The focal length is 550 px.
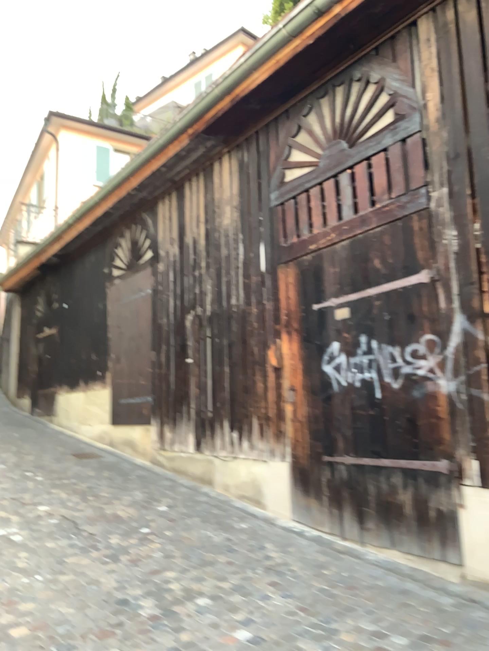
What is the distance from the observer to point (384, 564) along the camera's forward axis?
4.16 m

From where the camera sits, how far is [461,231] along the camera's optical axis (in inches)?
153

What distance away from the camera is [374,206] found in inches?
181

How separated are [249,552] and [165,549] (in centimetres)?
68

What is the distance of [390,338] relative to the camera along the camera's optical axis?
4.38 metres

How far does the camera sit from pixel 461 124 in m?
3.93

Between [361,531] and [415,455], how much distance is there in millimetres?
884

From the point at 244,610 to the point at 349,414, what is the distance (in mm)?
1880

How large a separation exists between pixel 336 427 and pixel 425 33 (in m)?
3.26

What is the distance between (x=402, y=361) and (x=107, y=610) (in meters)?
2.68

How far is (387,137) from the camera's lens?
4496 millimetres

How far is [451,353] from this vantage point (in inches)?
153

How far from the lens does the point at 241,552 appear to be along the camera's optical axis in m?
4.40

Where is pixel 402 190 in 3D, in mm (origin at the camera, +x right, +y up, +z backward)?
(1241, 1053, -4344)

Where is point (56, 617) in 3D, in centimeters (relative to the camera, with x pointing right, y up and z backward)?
(-111, -173, -323)

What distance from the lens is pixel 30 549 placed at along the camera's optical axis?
434 cm

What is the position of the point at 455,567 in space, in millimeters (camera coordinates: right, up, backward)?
(1460, -1692, -3812)

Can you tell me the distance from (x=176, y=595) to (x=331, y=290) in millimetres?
2774
